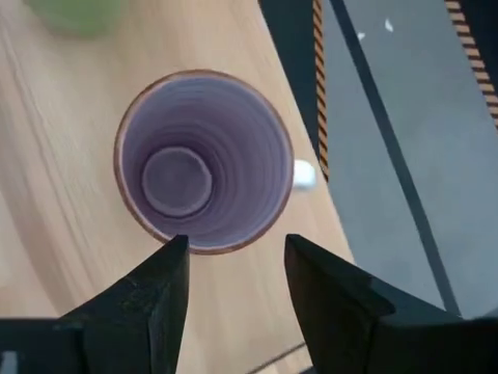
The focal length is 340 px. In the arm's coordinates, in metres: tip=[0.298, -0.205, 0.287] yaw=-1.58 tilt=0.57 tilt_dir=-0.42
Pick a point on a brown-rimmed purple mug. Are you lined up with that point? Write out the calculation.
Brown-rimmed purple mug: at (208, 169)
Spot straight below the gripper: (155, 243)
Offset right in the image ≈ 0.023 m
Offset up in the image ≈ 0.056 m
Image right, in the arm's axes = (cos(yaw), sin(yaw)) = (cos(-1.58), sin(-1.58)) = (-0.009, -1.000)
Image up, in the arm's axes = (-sin(yaw), cos(yaw)) = (1.000, -0.009)
Move = offset right × image right + offset up × image up = 0.023 × (-0.009, -1.000) + 0.056 × (1.000, -0.009) = (0.056, -0.024) m
Goal = tip + move = (0.298, -0.205) + (0.056, -0.024) = (0.354, -0.229) m
Distance to move = √(0.056² + (-0.024)²) = 0.061 m
Lined up (within 0.02 m)? 0.061 ≥ 0.02, so no
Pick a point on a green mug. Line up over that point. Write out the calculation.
Green mug: at (77, 17)
Spot straight below the gripper: (155, 243)
Offset right in the image ≈ -0.100 m
Offset up in the image ≈ 0.259 m
Image right, in the arm's axes = (cos(yaw), sin(yaw)) = (cos(-1.58), sin(-1.58)) = (-0.009, -1.000)
Image up, in the arm's axes = (-sin(yaw), cos(yaw)) = (1.000, -0.009)
Move = offset right × image right + offset up × image up = -0.100 × (-0.009, -1.000) + 0.259 × (1.000, -0.009) = (0.260, 0.098) m
Goal = tip + move = (0.298, -0.205) + (0.260, 0.098) = (0.558, -0.107) m
Distance to move = √(0.260² + 0.098²) = 0.278 m
Lined up to begin with (within 0.02 m)? 0.278 ≥ 0.02, so no
